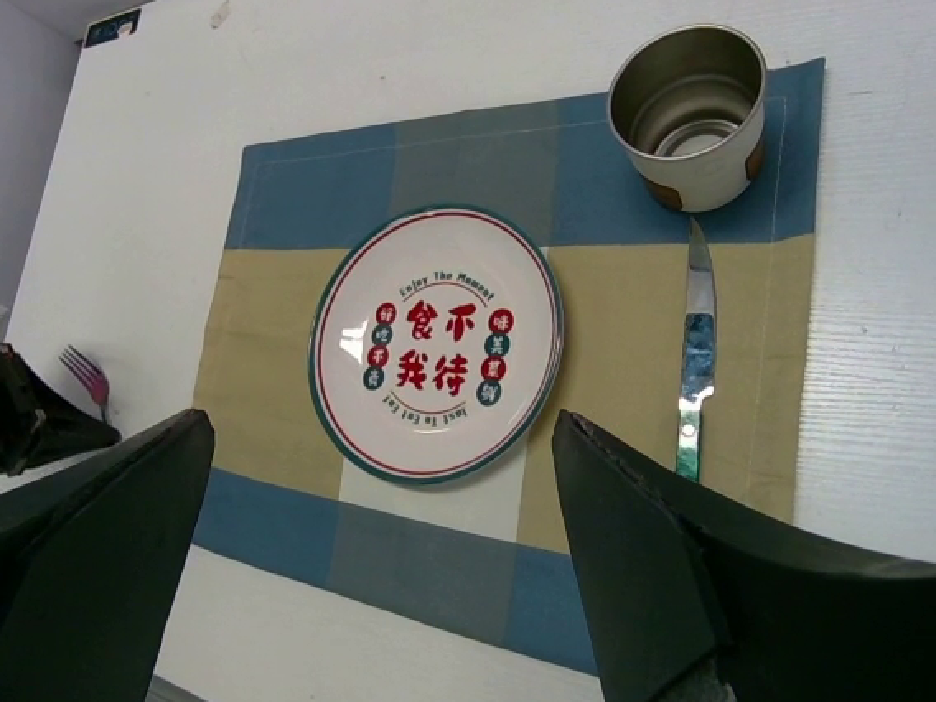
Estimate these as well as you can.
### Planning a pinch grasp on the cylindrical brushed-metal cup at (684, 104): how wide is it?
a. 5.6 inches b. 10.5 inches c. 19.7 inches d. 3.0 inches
d

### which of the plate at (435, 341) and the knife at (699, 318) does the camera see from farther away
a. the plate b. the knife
a

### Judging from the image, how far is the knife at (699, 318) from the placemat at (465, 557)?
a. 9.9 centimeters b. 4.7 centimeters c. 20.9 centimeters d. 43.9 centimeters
c

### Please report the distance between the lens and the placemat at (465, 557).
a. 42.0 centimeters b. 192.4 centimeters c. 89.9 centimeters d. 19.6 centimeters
a

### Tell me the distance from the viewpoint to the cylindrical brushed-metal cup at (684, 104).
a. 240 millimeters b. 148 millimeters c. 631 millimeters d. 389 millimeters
d

